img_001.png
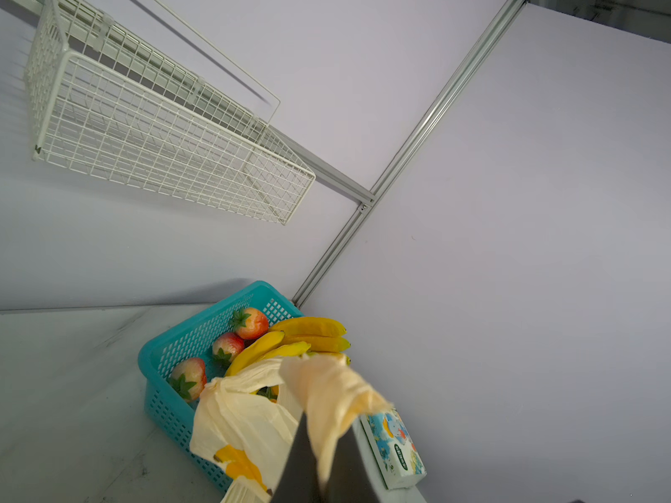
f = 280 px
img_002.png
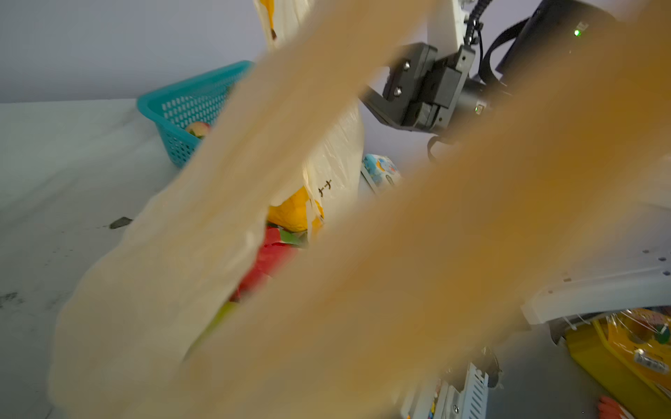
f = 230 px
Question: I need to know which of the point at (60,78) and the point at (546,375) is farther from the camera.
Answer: The point at (546,375)

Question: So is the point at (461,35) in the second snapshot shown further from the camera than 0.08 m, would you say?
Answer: Yes

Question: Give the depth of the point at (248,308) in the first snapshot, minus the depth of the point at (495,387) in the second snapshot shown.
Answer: 0.158 m

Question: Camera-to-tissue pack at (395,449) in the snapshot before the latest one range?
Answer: 0.608 m

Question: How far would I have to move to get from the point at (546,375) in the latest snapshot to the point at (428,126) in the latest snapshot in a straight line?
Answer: 0.615 m

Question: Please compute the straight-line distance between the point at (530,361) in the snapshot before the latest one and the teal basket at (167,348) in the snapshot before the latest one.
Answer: 0.695 m

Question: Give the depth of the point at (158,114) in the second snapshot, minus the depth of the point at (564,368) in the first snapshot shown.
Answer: -0.214 m

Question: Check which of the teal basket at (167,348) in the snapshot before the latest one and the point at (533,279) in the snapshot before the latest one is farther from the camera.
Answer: The point at (533,279) in the snapshot before the latest one

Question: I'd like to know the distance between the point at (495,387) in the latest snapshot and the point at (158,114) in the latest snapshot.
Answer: 0.721 m

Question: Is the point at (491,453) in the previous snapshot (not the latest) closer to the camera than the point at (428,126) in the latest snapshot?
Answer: No

